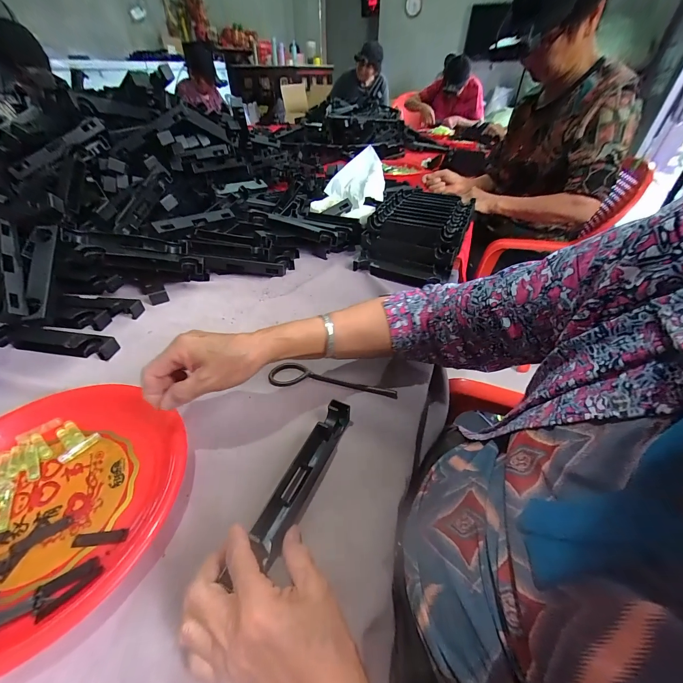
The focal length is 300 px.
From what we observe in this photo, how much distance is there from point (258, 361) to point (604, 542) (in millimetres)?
287

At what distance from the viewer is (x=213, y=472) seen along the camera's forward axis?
33.0 centimetres

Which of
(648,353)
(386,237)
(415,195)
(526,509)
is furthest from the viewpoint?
(415,195)

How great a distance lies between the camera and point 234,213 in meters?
0.745

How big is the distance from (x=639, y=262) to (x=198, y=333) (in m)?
0.361

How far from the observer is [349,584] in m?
0.263

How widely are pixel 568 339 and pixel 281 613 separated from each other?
295mm

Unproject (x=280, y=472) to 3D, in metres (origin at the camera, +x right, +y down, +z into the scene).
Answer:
(-0.067, 0.145, 0.337)

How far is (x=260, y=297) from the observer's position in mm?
580

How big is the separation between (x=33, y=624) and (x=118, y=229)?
58.7 cm

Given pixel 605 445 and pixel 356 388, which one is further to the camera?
pixel 356 388

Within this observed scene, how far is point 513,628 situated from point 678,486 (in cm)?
14.4

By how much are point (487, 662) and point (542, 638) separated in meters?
0.073

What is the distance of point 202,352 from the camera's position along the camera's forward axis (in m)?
0.299

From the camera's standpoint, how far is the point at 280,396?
41.5 cm

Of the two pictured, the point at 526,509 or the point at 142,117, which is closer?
the point at 526,509

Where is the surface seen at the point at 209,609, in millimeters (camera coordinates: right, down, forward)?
(-92, 187, 212)

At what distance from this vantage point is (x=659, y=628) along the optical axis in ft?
0.451

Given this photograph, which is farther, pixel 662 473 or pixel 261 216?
pixel 261 216

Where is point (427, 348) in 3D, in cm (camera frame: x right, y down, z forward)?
(10.9, 0.8, 38.7)

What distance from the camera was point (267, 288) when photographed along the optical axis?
0.596m

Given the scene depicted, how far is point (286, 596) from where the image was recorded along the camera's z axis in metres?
0.214

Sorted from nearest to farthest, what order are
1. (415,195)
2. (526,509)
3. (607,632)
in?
(607,632) → (526,509) → (415,195)
